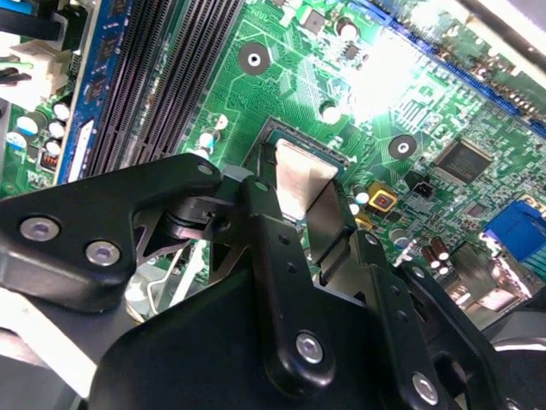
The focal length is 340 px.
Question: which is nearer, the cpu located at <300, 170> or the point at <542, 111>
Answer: The point at <542, 111>.

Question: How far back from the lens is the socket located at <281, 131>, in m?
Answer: 0.145 m.

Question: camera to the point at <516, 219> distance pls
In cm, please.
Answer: 16.3 cm.

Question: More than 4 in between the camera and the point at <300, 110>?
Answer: Yes.

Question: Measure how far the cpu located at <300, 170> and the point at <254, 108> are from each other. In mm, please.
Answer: 33 mm.

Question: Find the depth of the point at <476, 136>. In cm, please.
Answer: 14.9 cm.

